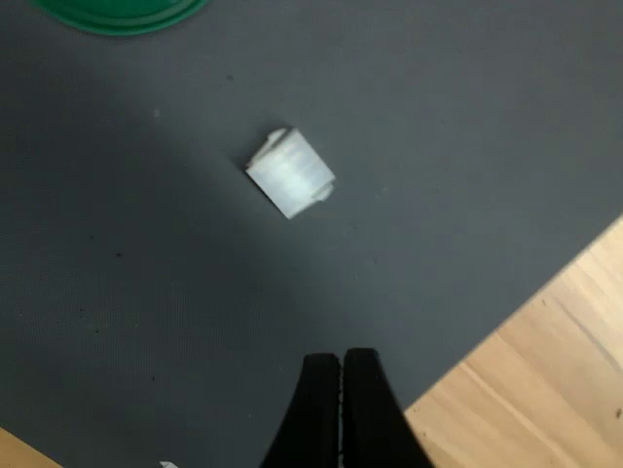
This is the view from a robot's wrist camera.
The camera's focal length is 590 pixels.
To drop the round dark-green plastic lid out of the shot soonest, which way should the camera pan, left or right? -> Right
If an object sitting exactly at the photo's centre swapped places with the round dark-green plastic lid, which way would the round dark-green plastic lid move, left or right? -> Right
